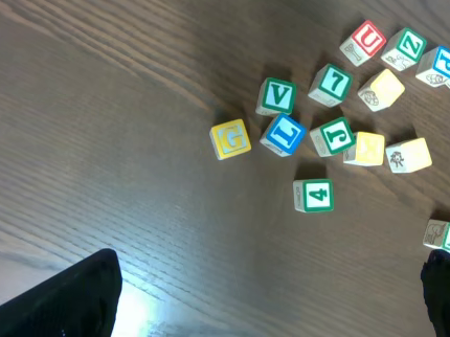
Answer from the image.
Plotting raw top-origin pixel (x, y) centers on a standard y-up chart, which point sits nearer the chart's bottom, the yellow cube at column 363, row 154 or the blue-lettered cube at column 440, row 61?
the blue-lettered cube
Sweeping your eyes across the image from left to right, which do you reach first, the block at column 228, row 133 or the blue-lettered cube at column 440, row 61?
the block
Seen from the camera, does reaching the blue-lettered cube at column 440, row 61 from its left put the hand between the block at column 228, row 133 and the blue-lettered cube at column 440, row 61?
yes
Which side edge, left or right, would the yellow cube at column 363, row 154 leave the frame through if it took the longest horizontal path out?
left
